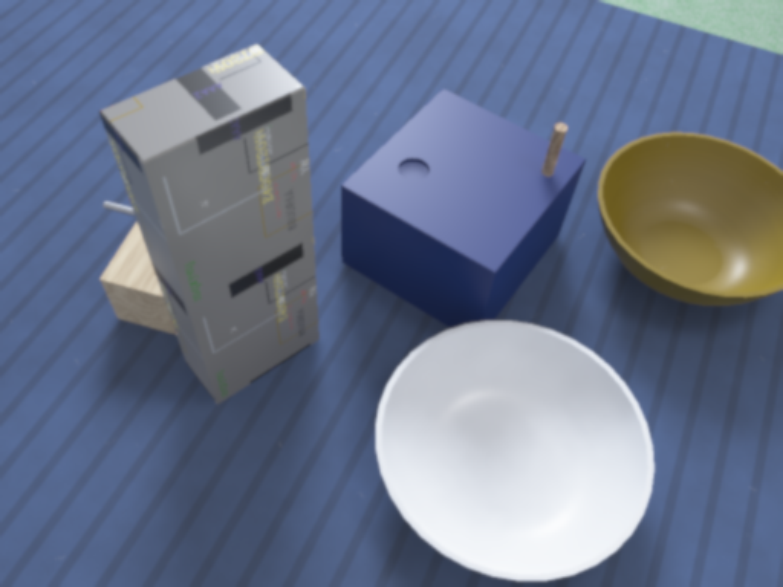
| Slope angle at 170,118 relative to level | 0 deg |
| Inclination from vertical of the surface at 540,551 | 52 deg |
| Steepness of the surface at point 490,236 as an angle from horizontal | 0 deg |
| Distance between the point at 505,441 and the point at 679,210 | 23 cm |
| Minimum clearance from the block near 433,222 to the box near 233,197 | 5 cm |
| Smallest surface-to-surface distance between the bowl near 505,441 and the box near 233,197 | 6 cm |
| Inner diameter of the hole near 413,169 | 2 cm |
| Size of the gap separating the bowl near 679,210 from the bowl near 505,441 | 7 cm |
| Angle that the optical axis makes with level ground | 55 deg |
